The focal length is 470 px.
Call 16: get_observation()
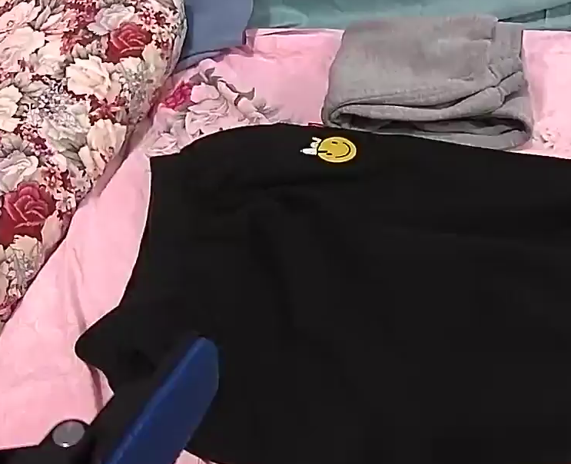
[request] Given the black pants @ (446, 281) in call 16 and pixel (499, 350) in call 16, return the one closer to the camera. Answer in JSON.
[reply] {"value": "pixel (499, 350) in call 16"}
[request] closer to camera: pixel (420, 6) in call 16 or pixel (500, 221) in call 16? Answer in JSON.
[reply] {"value": "pixel (500, 221) in call 16"}
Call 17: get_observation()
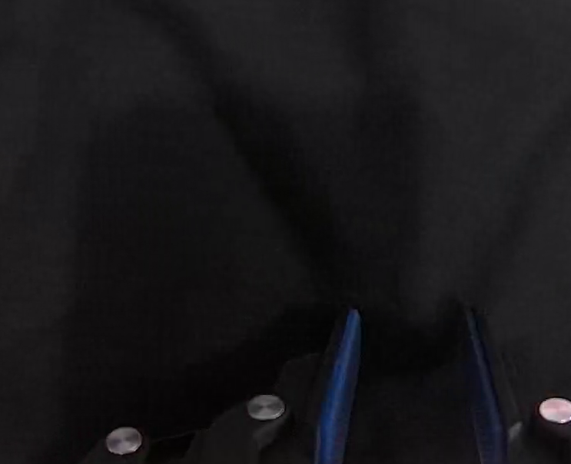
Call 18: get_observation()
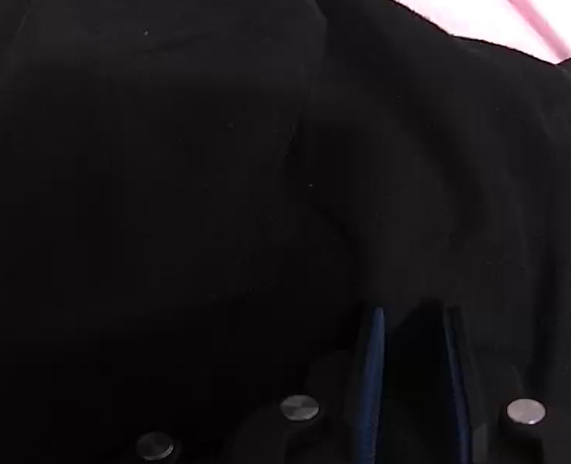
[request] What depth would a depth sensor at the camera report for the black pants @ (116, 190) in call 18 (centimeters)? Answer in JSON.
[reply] {"value_cm": 9.3}
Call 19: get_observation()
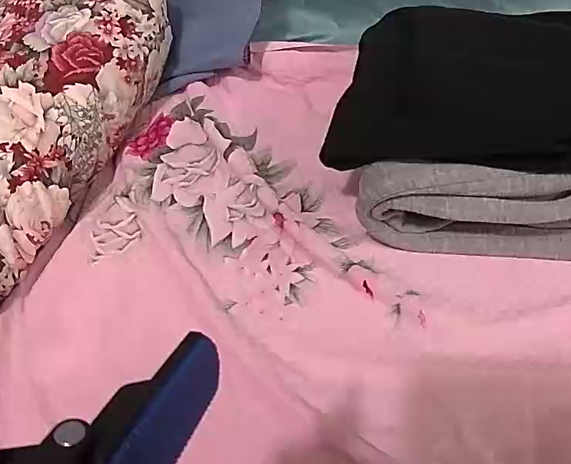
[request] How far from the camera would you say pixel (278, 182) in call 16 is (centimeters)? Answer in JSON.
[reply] {"value_cm": 46.2}
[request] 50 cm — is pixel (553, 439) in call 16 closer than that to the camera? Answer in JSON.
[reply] {"value": true}
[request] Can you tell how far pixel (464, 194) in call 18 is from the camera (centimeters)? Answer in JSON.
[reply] {"value_cm": 13.2}
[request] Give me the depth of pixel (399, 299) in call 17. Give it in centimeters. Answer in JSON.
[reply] {"value_cm": 12.6}
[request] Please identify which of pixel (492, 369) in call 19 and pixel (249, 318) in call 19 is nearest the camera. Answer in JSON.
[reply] {"value": "pixel (492, 369) in call 19"}
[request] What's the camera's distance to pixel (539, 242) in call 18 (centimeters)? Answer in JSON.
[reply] {"value_cm": 13.9}
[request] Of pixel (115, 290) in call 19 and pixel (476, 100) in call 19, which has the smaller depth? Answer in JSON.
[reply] {"value": "pixel (476, 100) in call 19"}
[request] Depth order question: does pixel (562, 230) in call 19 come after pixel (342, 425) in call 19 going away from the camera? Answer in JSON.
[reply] {"value": true}
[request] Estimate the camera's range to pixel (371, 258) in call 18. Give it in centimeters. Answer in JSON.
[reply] {"value_cm": 12.3}
